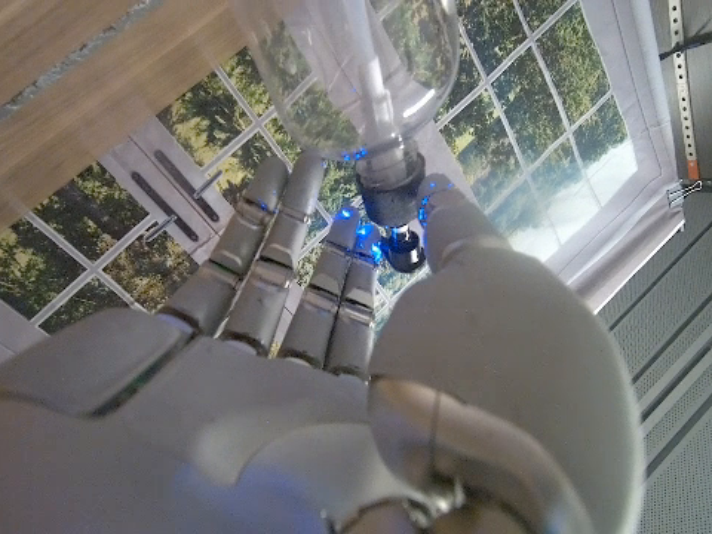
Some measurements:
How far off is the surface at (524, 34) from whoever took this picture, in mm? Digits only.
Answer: 644
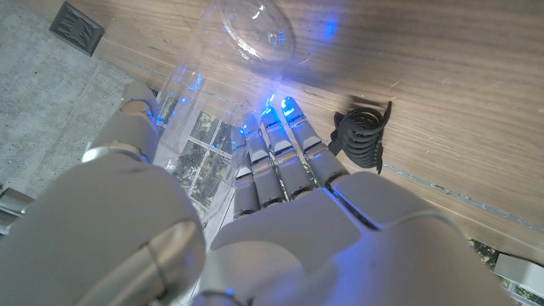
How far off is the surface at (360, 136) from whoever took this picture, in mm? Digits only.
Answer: 160
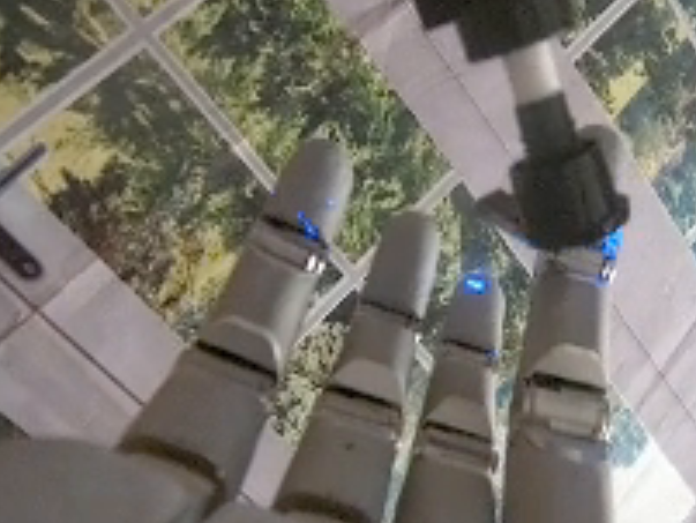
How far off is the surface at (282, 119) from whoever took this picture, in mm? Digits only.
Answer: 593
